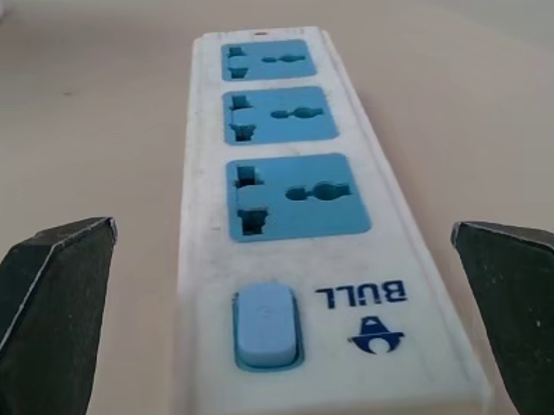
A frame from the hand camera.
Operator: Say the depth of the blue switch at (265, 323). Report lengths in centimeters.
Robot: 10.5 centimeters
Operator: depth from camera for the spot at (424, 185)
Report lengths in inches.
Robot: 8.0 inches
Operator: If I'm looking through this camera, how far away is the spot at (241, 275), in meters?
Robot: 0.117 meters
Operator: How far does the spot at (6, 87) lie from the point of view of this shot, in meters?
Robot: 0.259 meters
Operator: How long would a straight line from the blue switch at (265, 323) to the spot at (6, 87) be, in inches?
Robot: 8.5 inches
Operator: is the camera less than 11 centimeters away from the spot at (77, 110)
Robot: no
